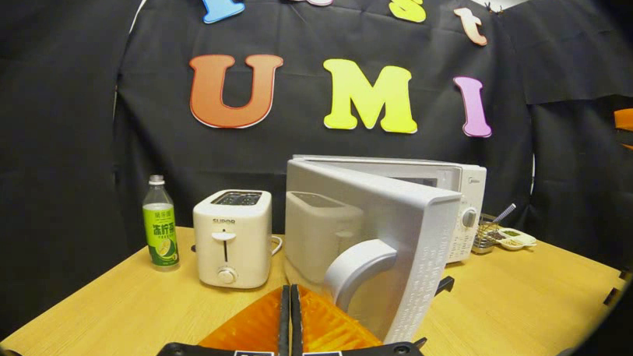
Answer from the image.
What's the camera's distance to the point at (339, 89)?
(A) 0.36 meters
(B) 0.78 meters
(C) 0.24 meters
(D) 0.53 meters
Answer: (B) 0.78 meters
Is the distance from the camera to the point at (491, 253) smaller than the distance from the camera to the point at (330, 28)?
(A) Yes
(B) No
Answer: (A) Yes
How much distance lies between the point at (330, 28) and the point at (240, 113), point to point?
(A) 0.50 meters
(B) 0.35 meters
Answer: (A) 0.50 meters
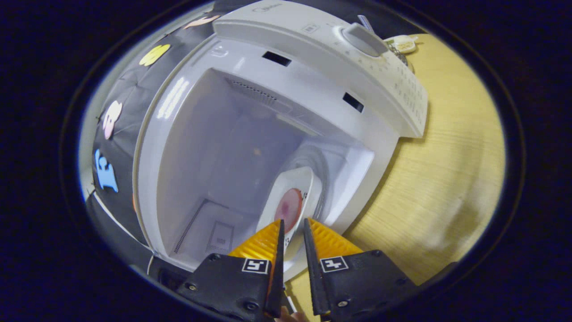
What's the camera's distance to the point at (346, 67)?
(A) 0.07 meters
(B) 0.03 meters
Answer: (A) 0.07 meters
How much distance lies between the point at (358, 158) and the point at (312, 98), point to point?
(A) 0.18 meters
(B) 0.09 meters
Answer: (B) 0.09 meters
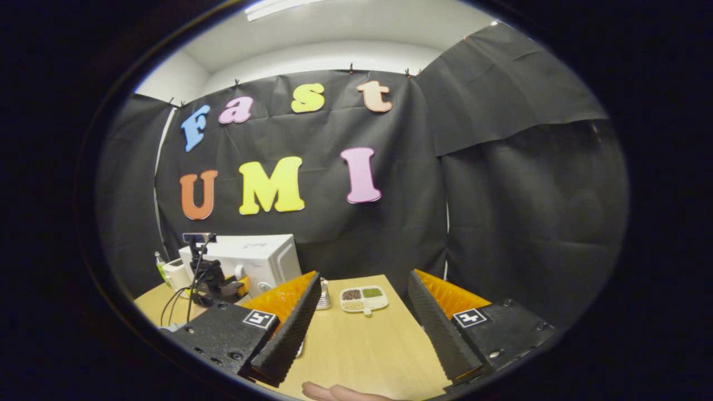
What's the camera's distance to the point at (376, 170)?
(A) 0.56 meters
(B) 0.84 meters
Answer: (B) 0.84 meters
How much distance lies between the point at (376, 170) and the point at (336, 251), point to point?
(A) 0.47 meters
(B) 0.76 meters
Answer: (A) 0.47 meters
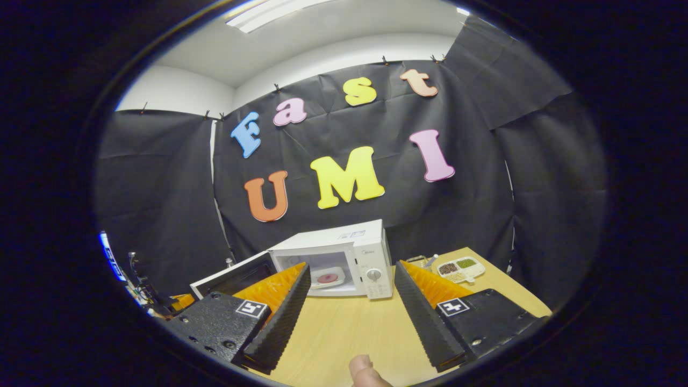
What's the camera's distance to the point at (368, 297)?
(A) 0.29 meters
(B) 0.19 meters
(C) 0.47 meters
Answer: (C) 0.47 meters
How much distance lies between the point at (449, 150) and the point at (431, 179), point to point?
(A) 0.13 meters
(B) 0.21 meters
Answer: (B) 0.21 meters
